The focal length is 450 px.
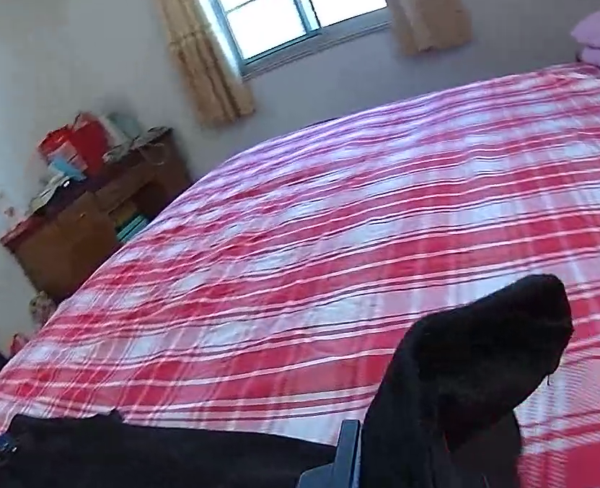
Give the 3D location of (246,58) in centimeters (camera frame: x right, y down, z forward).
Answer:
(-37.3, -116.5, 261.1)

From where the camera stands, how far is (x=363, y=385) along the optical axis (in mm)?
355

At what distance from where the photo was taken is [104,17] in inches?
105.54

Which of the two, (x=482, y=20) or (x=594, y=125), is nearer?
(x=594, y=125)

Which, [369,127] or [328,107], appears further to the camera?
[328,107]

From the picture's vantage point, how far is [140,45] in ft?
8.86

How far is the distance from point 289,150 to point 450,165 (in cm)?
77.1

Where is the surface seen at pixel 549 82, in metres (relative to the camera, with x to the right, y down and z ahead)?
(0.683, -0.497, 1.071)

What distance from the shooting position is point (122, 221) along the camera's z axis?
2520mm

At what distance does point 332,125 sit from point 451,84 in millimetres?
1052

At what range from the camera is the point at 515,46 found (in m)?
1.96

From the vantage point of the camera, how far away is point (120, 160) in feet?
8.16

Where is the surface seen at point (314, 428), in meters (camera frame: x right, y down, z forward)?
(0.008, 0.151, 0.343)

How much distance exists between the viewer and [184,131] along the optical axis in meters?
2.90

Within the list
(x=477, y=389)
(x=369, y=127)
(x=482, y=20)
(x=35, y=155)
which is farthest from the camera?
(x=35, y=155)

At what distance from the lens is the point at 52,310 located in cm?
222.7

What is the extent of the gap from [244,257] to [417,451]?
0.67 metres

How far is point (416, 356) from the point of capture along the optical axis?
0.12 m

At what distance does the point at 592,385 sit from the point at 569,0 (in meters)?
2.34

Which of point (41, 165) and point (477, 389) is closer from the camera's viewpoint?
point (477, 389)

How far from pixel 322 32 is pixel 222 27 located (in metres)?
0.64

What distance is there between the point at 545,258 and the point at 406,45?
2017 mm

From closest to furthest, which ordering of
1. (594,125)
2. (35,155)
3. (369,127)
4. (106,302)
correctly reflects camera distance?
(594,125)
(106,302)
(369,127)
(35,155)
